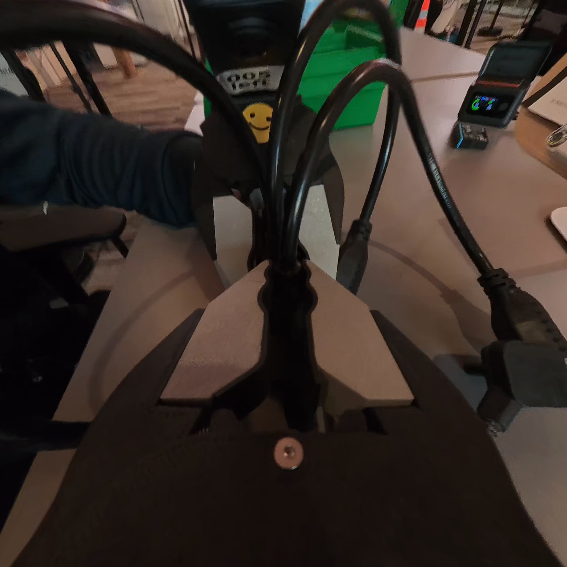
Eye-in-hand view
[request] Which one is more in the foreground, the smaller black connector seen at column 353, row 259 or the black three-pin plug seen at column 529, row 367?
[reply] the black three-pin plug
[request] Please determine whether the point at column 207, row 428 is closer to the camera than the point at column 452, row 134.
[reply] yep
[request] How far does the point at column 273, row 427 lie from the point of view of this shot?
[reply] 157 mm
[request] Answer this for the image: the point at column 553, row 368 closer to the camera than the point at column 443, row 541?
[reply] nope
